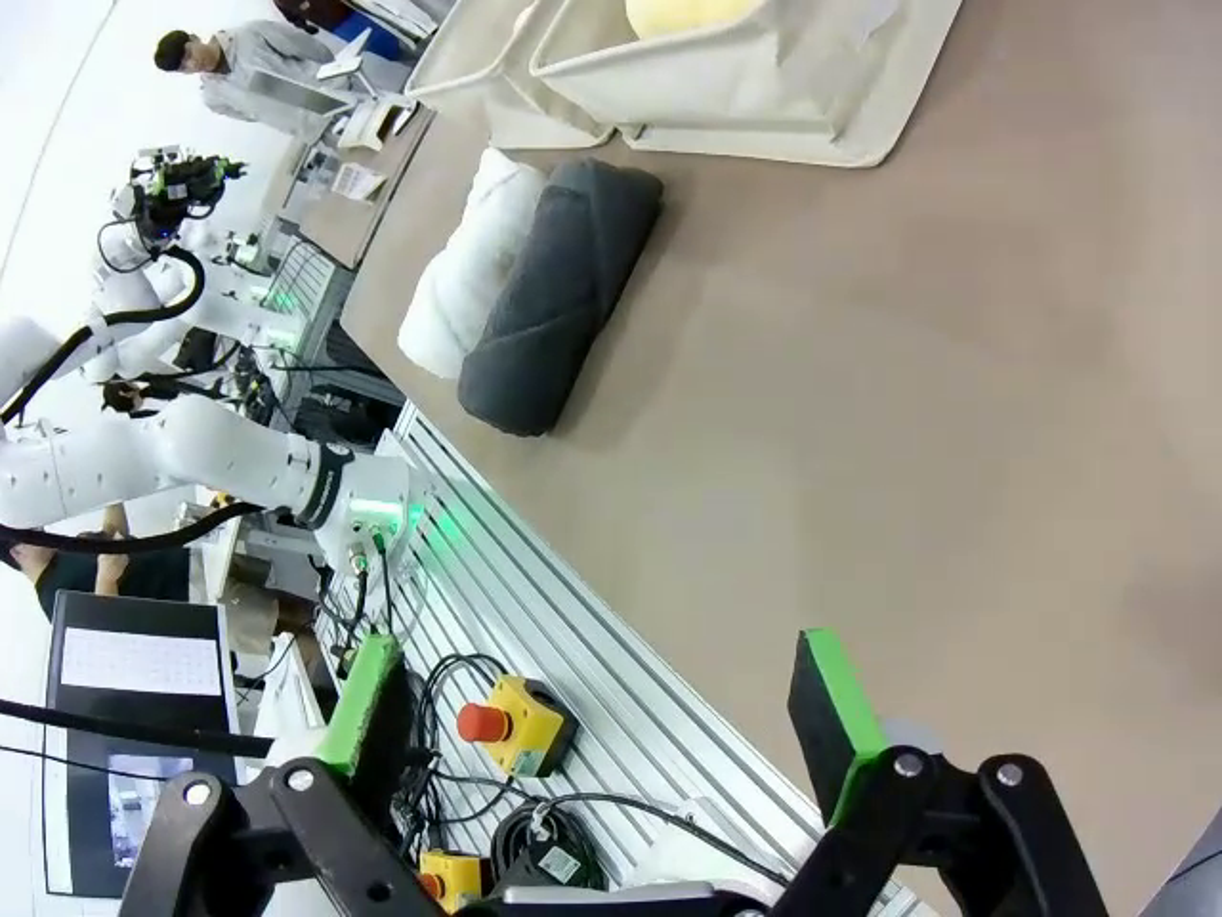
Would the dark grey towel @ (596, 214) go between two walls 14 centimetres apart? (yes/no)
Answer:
yes
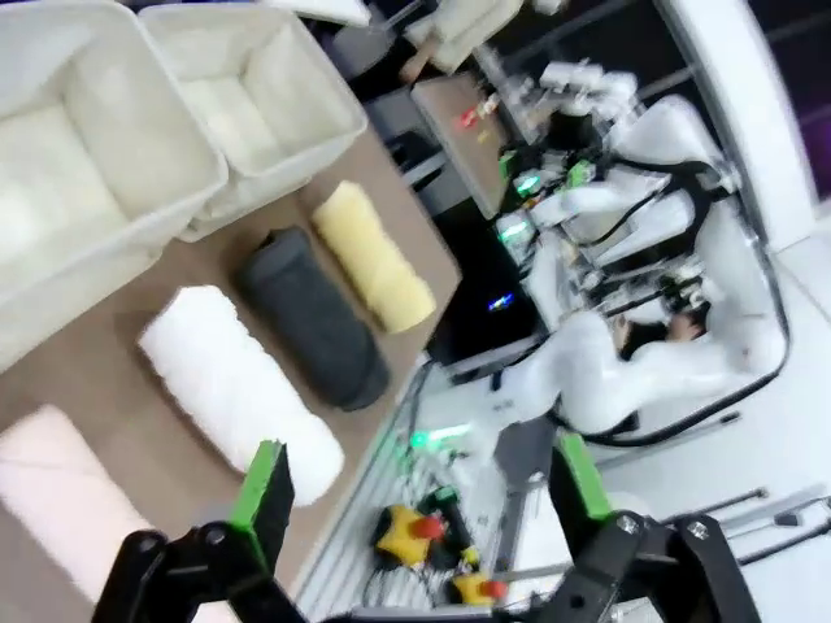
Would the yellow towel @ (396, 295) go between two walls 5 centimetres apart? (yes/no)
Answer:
no
